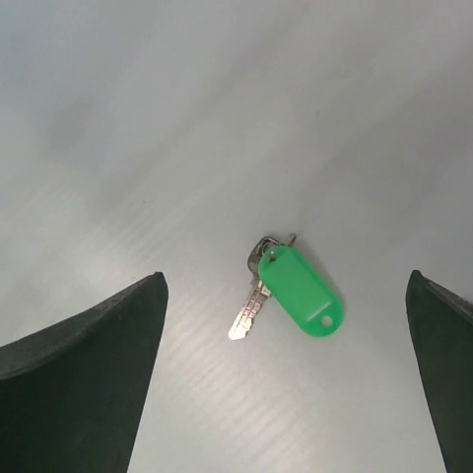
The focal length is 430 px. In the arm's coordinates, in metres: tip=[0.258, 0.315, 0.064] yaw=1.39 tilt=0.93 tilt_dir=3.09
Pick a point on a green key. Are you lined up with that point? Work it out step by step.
Green key: pixel (307, 300)
Going straight down, the gripper lands at: (302, 275)
Offset right in the image ≈ 0.003 m
Offset up in the image ≈ -0.011 m
Image right, in the arm's axes = (cos(yaw), sin(yaw)) = (cos(1.39), sin(1.39)) = (0.180, 0.984)
Image up, in the arm's axes = (-sin(yaw), cos(yaw)) = (-0.984, 0.180)
Move = offset right × image right + offset up × image up = 0.003 × (0.180, 0.984) + (-0.011) × (-0.984, 0.180) = (0.011, 0.001) m
New position = tip + move = (0.258, 0.315) + (0.011, 0.001) = (0.269, 0.316) m
Distance to move = √(0.011² + 0.001²) = 0.011 m
Lined up (within 0.02 m)? 0.011 < 0.02, so yes
